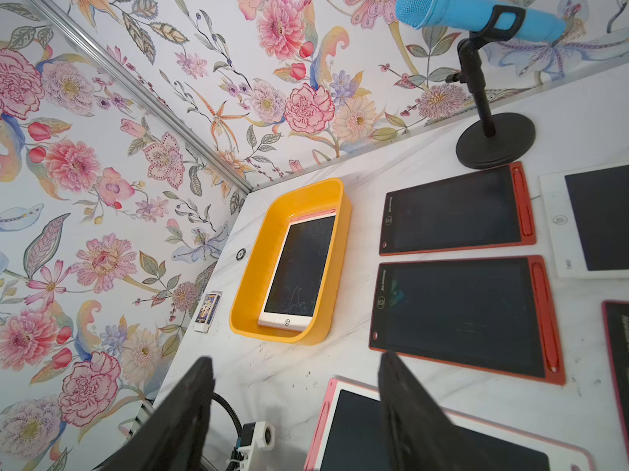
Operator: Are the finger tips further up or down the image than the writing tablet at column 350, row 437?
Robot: The finger tips are further up in the image.
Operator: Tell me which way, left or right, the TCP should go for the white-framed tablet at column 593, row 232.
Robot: Easy: right.
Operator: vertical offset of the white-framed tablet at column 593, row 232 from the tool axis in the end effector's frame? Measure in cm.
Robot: Move the gripper 6.3 centimetres down.
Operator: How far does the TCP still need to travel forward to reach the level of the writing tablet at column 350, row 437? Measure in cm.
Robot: Something like 14.8 centimetres.
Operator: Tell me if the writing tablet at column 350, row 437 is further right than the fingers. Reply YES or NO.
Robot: YES
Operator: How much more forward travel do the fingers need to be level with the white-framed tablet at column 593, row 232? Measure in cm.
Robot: I'd say 22.5 centimetres.
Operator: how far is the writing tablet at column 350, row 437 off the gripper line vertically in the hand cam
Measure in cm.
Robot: Just 32.9 centimetres down.
